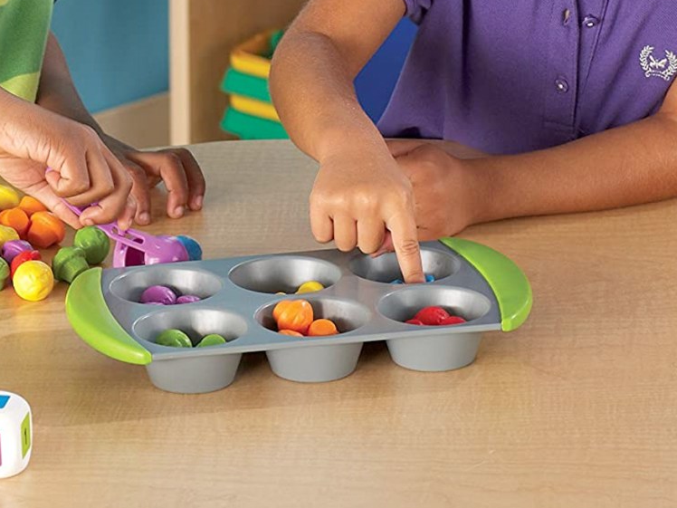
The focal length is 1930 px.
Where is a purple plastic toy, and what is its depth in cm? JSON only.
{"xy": [140, 246], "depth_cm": 115.9}
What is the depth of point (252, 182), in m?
1.323
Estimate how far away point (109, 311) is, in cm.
104.3
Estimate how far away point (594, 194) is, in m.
1.253
